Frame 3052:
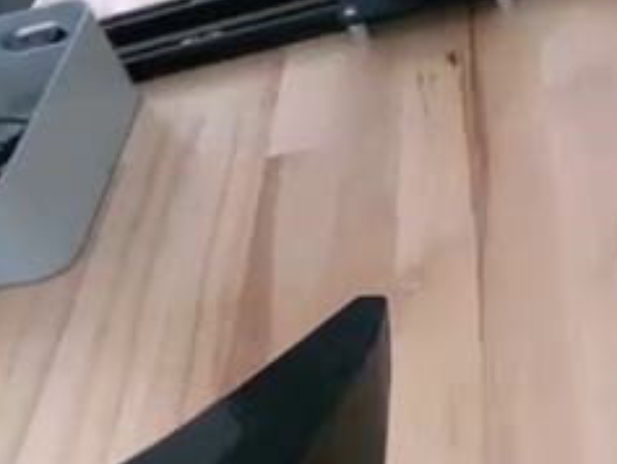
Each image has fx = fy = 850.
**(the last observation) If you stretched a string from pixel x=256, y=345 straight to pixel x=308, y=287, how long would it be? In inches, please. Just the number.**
1.6

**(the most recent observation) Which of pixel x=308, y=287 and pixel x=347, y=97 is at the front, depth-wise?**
pixel x=308, y=287

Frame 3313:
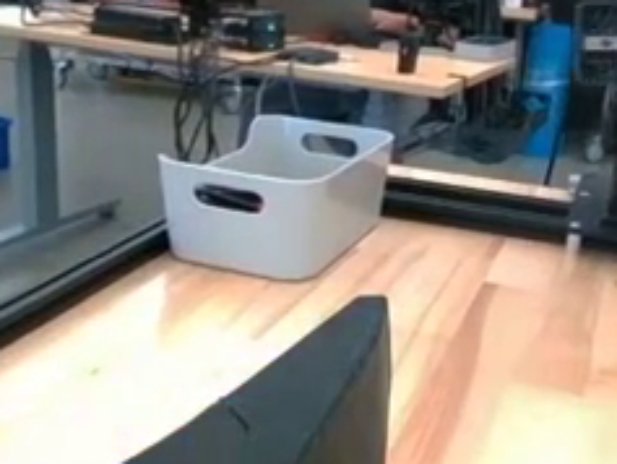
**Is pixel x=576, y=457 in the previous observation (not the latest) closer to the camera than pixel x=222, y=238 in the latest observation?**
Yes.

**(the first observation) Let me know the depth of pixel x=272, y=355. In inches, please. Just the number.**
18.0

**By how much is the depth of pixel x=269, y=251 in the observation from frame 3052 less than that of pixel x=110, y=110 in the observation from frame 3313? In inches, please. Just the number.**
155.9

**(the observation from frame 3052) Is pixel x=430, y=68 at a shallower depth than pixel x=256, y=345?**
No.

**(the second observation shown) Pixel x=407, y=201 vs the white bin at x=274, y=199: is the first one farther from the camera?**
Yes.

